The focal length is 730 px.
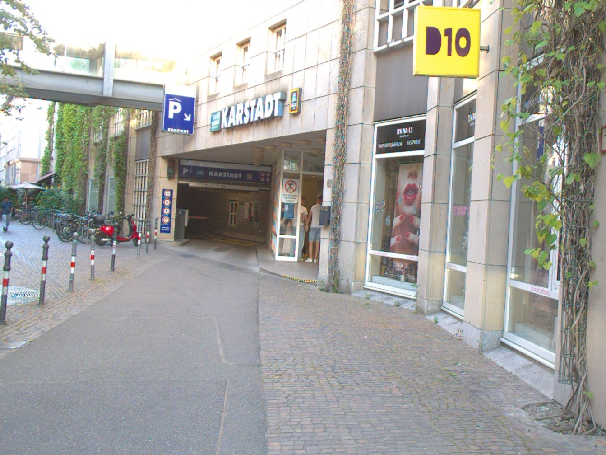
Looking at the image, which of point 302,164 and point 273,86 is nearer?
point 273,86

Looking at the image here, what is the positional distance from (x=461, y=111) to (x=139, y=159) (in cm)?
2342

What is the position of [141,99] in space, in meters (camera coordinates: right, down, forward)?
(-5.48, -4.16, 25.17)

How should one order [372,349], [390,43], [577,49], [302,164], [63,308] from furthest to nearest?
[302,164] > [390,43] > [63,308] > [372,349] > [577,49]

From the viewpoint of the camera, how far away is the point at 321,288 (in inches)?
600

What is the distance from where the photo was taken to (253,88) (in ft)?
64.8

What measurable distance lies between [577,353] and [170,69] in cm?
2379

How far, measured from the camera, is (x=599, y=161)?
5.57 meters

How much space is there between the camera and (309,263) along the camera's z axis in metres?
20.5

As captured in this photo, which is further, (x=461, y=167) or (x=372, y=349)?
(x=461, y=167)

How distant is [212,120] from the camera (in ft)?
74.9

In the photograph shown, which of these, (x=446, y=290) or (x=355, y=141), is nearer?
(x=446, y=290)

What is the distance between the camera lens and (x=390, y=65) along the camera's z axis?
14.0 metres

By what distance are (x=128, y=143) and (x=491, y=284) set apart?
27.2 meters

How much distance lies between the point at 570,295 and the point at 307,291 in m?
9.05

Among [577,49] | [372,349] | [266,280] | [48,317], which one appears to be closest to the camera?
[577,49]

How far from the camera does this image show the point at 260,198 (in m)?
32.4

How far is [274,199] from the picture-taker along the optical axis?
2628 centimetres

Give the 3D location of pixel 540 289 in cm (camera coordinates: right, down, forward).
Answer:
(253, 63, 762)

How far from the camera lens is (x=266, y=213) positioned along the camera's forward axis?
31720 millimetres

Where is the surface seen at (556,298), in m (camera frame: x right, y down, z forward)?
(2.70, 0.72, 7.61)

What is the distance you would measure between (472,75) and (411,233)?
4.90 m

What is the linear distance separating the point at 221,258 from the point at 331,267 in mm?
8723
